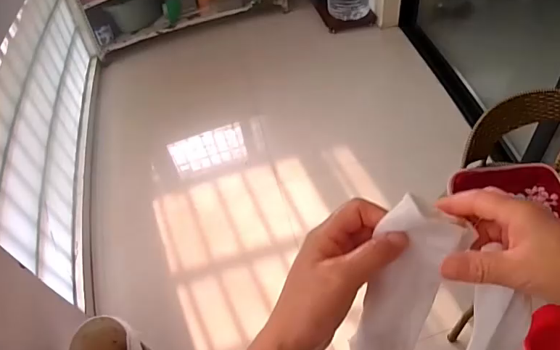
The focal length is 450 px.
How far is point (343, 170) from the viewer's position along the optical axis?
1.74m

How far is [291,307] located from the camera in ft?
1.02

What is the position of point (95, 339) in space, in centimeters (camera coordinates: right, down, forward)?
(-63.8, 49.6, 132.4)

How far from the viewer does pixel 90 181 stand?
1983 mm

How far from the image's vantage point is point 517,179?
1.15m

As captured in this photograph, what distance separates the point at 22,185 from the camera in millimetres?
1382

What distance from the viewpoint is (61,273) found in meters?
1.50

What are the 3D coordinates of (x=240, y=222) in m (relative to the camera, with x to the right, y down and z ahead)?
(-0.151, 0.177, 1.690)

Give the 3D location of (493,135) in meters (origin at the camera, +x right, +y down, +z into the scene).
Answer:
(0.592, -0.132, 1.159)

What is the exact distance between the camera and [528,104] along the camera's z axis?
1089mm

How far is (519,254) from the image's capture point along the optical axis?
26.8cm

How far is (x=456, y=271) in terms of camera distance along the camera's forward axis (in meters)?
0.28
